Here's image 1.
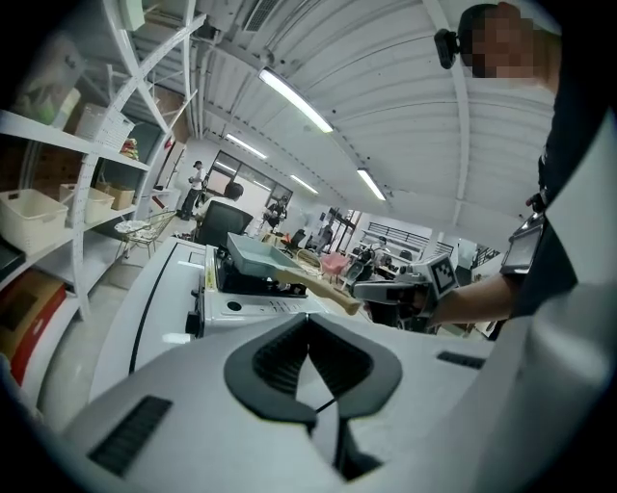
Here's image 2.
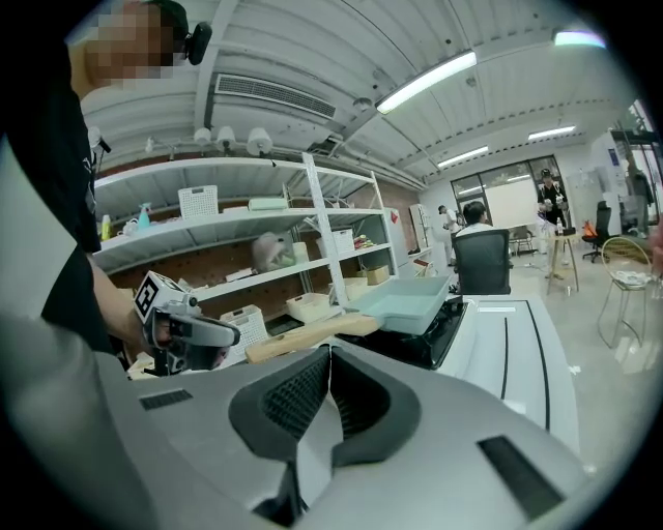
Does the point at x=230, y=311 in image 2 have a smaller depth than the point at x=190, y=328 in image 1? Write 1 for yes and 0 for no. 0
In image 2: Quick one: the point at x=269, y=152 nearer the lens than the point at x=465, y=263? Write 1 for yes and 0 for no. 0
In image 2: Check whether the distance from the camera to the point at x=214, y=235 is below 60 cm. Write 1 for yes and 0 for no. 0
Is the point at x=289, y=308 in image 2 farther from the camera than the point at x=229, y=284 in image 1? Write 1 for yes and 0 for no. 1
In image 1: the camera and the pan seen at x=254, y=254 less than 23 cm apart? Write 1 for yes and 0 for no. 0
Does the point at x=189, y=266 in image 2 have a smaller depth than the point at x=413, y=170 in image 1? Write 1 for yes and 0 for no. 1
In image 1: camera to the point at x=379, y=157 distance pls 226.6 cm
